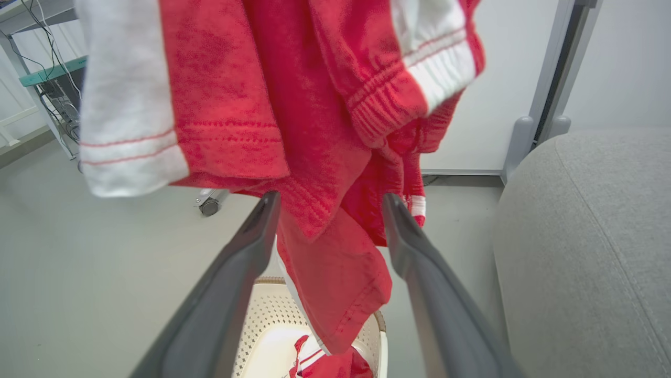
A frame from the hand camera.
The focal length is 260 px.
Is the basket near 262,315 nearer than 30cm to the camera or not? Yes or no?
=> no
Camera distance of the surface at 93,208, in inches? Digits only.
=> 41.5
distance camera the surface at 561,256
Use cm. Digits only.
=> 26.7
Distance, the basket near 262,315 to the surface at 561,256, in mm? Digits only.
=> 497
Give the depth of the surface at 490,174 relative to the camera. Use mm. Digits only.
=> 736
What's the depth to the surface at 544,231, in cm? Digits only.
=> 30.5
